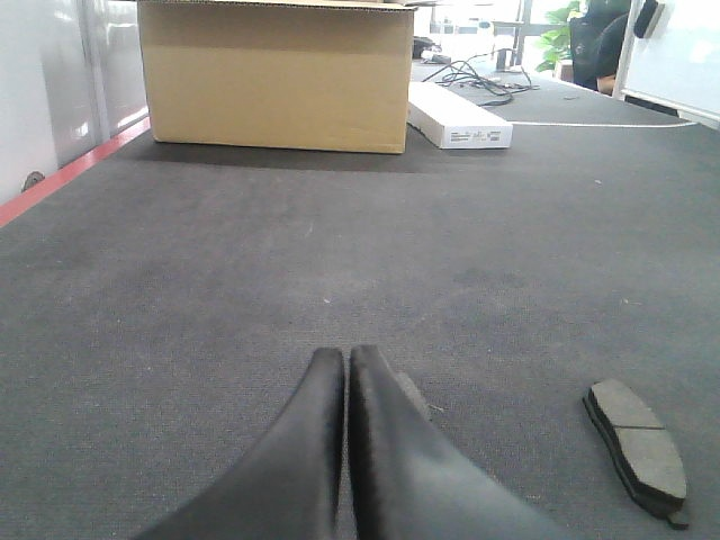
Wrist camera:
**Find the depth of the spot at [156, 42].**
About 0.924m from the camera.

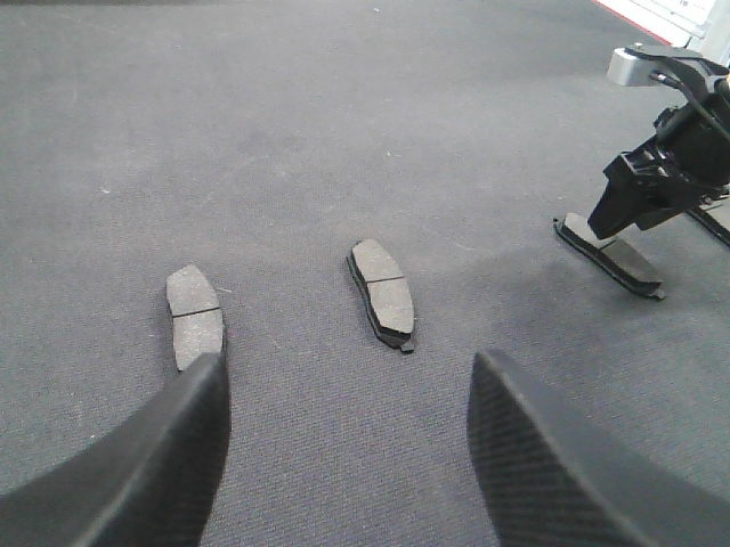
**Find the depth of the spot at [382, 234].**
About 0.497m from the camera.

